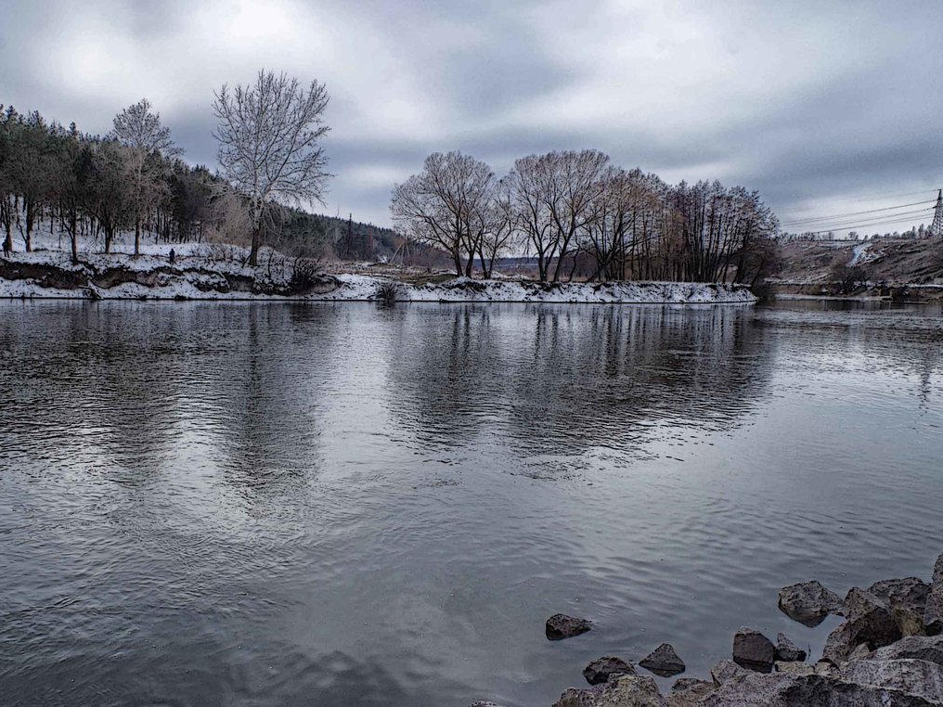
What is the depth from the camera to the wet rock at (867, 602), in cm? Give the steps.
Edge pixels: (843, 612), (888, 608)
Real size across the view ≈ 30.5 cm
Apparent size = √((888 - 843)² + (612 - 608)²) = 45 px
Focal length ≈ 640 px
Depth = focal length · real size / apparent size = 640 · 30.5 / 45 = 433.8 cm
